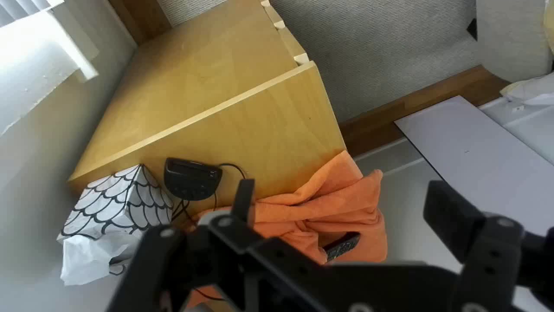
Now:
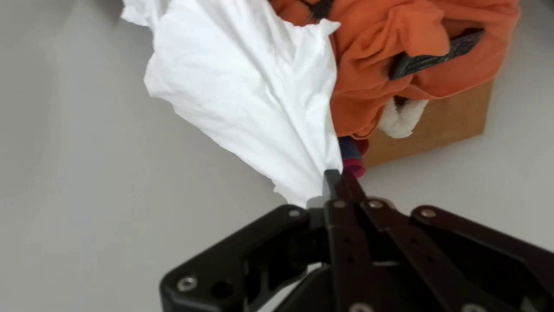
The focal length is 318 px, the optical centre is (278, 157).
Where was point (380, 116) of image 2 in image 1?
hidden
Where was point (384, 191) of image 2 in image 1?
out of view
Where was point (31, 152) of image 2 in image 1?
out of view
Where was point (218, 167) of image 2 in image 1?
out of view
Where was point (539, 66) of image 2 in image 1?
hidden
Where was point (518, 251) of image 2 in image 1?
on the gripper
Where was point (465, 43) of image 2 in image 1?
[345, 246]
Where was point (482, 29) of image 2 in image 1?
[358, 233]
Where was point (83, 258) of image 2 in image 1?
out of view
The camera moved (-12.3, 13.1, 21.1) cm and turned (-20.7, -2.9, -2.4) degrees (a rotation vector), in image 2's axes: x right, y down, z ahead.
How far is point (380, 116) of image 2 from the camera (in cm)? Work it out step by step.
In image 1: hidden, so can't triangulate
Estimated depth ≈ 61.4 cm
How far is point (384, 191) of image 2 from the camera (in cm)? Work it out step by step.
In image 1: out of view, so can't triangulate
Estimated depth ≈ 91.7 cm
